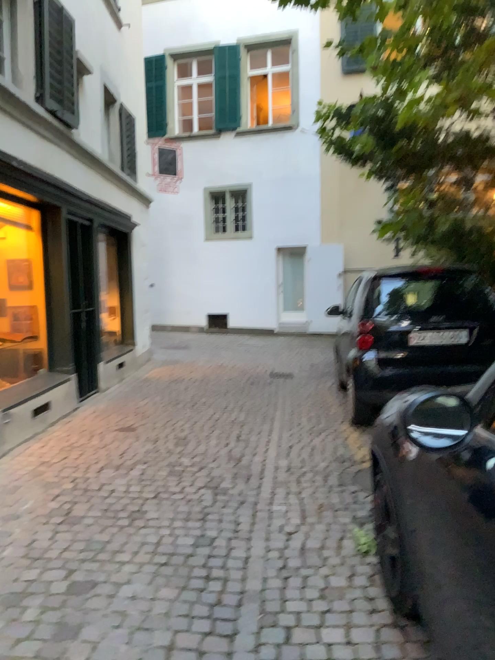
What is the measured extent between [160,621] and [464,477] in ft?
4.81

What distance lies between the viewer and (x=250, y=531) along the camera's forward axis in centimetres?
298

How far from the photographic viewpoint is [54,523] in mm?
3072

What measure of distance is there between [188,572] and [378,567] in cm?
89

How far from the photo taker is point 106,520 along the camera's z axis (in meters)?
3.10

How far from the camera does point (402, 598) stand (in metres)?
2.29

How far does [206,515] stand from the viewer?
3.17 meters

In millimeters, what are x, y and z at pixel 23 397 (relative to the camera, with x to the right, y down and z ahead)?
(-1916, 637, 4707)

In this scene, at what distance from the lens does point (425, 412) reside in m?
1.43

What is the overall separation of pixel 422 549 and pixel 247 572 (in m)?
1.01

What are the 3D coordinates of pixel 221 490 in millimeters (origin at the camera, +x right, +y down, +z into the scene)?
(-161, 1087, 3568)

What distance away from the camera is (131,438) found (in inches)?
185

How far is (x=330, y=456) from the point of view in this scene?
13.8 ft

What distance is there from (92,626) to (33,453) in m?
2.30

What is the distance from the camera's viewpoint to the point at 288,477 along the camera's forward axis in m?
3.80

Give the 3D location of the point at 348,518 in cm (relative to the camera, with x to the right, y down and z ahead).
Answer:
(57, 110, 310)
